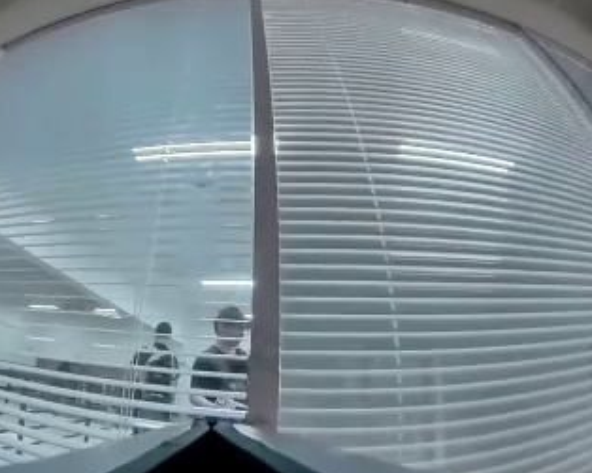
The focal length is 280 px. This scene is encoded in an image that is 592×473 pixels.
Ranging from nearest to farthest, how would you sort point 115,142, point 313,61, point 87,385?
1. point 87,385
2. point 115,142
3. point 313,61

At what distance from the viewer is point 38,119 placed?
46.2 centimetres

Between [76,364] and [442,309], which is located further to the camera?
[442,309]

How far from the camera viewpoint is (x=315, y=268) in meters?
0.35

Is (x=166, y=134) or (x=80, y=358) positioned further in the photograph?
(x=166, y=134)

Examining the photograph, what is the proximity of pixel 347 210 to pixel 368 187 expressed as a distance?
0.05 m

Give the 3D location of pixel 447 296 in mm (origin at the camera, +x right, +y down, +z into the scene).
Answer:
(196, 70, 360)

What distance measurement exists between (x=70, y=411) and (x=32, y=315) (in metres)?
0.15

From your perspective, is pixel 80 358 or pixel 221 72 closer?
pixel 80 358

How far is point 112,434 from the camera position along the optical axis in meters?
0.23

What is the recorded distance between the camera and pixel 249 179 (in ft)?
1.35

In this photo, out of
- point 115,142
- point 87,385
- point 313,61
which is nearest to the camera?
point 87,385

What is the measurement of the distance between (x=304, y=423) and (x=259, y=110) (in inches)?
18.65

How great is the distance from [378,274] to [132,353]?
0.32 m

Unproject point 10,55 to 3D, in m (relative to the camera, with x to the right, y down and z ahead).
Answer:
(-0.966, -0.742, 0.637)

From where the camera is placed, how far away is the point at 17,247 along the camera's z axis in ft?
1.04

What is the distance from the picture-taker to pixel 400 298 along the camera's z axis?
35.0cm

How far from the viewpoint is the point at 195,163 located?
424 mm

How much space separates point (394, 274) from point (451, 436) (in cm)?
20.2

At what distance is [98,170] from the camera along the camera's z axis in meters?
0.41

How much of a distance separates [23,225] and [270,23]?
0.73 metres

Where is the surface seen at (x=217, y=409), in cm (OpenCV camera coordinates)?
(-7.6, 18.8, 26.6)

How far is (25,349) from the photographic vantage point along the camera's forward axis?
25.1 cm
